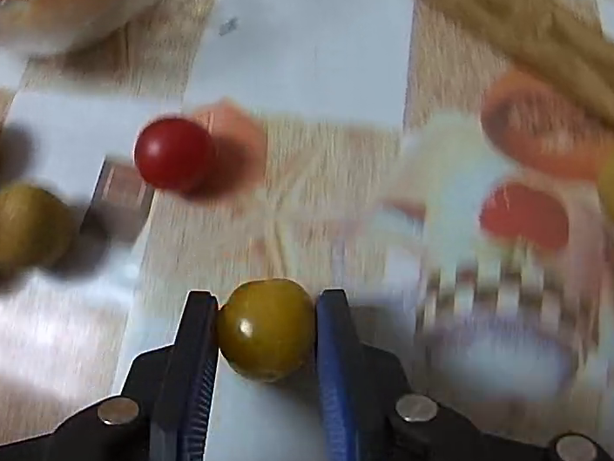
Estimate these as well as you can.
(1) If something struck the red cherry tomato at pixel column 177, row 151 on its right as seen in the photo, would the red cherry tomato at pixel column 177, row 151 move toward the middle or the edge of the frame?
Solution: The edge.
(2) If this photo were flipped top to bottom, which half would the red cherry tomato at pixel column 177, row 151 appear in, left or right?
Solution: Left.
